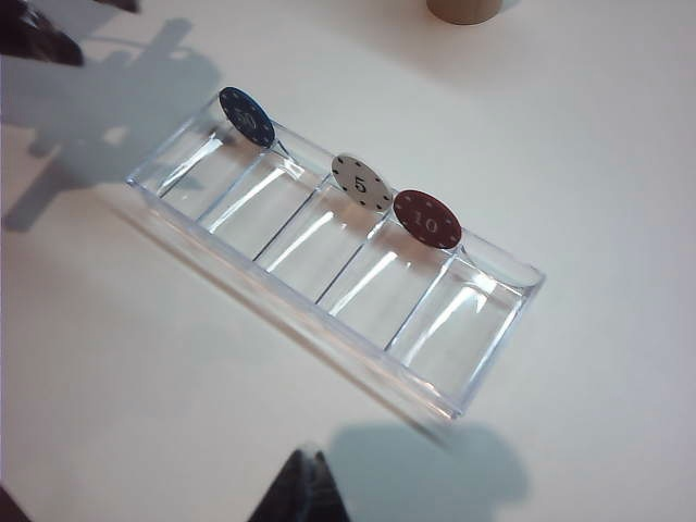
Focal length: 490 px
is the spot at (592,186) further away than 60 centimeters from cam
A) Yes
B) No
B)
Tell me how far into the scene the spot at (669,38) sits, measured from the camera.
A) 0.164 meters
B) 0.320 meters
B)
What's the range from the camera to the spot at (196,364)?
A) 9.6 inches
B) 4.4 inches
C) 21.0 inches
A)
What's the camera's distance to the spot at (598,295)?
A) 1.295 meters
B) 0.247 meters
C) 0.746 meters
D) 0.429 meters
B)
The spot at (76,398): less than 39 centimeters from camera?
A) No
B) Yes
B)
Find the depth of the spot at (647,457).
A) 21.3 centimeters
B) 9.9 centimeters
A)
